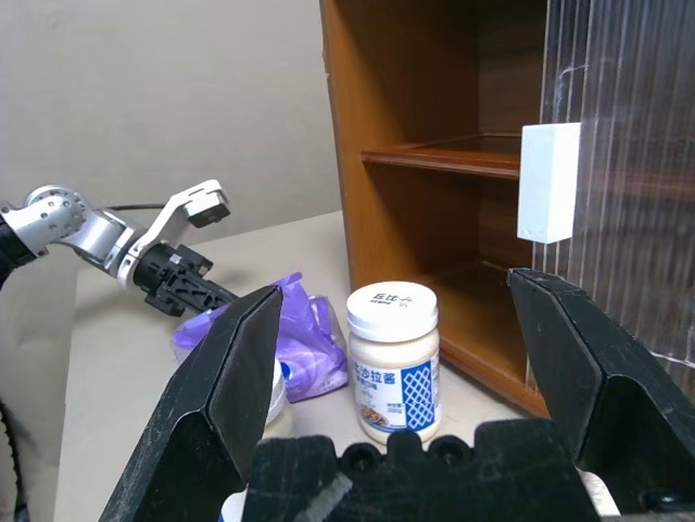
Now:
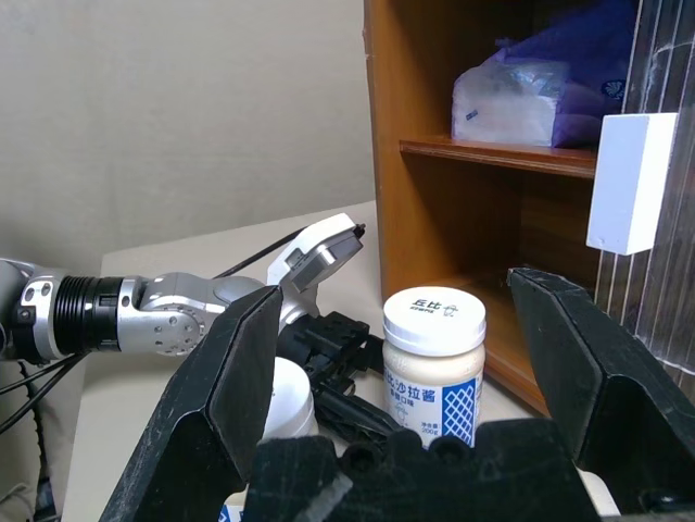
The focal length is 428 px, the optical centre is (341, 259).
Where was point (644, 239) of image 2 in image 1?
[561, 230]
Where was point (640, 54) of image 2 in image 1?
[549, 75]
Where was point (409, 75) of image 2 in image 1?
[367, 91]
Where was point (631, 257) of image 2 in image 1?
[556, 245]
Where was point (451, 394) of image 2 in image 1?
[409, 375]
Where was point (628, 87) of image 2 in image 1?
[543, 102]
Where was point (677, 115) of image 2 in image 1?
[580, 125]
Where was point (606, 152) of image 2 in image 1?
[527, 157]
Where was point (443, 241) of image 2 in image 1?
[406, 243]
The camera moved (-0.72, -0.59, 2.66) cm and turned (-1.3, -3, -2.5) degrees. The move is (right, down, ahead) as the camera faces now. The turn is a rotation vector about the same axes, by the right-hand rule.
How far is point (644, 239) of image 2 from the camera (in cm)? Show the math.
In image 1: (561, 230)
Lens distortion: small
Corrected for the turn = (561, 230) rotated by (1.3, 3, 2.5) degrees = (592, 230)
Parallax in x = 592 - 644 = -52 px
Pixels from centre = 592 - 341 = 251 px
Depth = (focal length * move right - pixels from centre * move ahead) / parallax = (428 * (-0.72) - 251 * 2.66) / (-52) = (-308.16 - 667.66) / (-52) = -975.82 / (-52) = 18.8 cm
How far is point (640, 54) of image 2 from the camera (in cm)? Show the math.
In image 1: (549, 75)
Lens distortion: small
Corrected for the turn = (549, 75) rotated by (1.3, 3, 2.5) degrees = (588, 68)
Parallax in x = 588 - 640 = -52 px
Pixels from centre = 588 - 341 = 247 px
Depth = (focal length * move right - pixels from centre * move ahead) / parallax = (428 * (-0.72) - 247 * 2.66) / (-52) = (-308.16 - 657.02) / (-52) = -965.18 / (-52) = 18.6 cm
